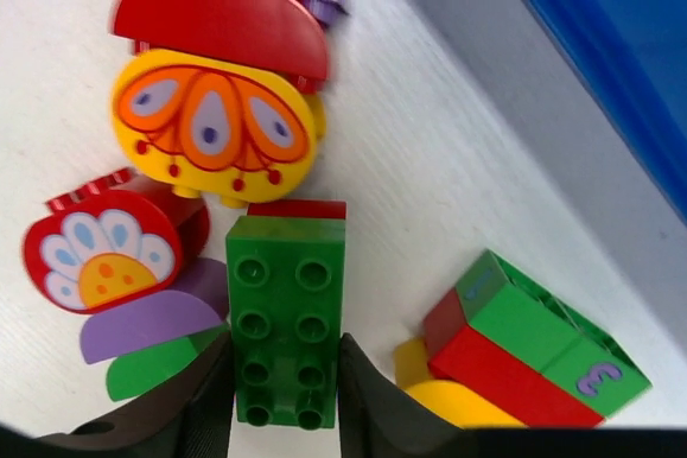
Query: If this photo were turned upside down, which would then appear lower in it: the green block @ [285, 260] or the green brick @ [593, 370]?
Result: the green block
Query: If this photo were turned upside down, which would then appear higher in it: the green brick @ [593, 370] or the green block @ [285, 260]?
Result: the green brick
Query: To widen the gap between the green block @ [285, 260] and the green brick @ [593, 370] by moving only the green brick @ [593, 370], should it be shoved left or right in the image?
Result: right
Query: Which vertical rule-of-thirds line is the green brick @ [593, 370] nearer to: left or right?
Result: right
